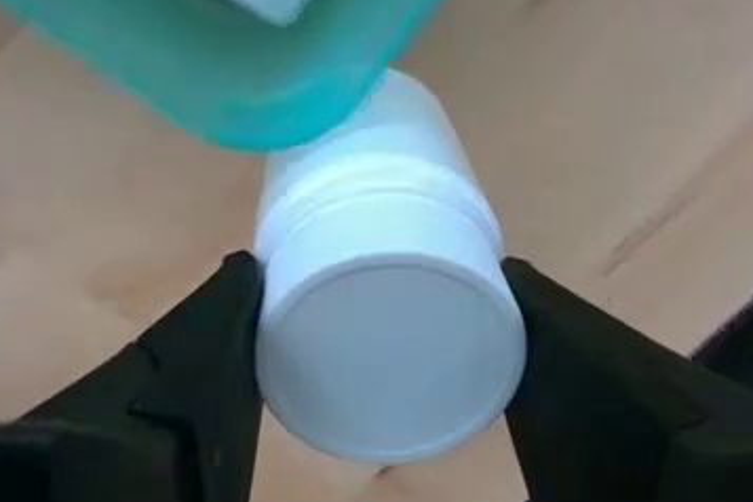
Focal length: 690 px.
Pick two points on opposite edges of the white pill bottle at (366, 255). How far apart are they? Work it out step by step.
Physical size ≈ 5.1 cm
Edge pixels: (335, 129), (417, 459)
Apparent size = √((417 - 335)² + (459 - 129)²) = 340 px
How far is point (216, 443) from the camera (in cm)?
7.4
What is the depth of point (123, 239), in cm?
18.3
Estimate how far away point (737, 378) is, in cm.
22.7
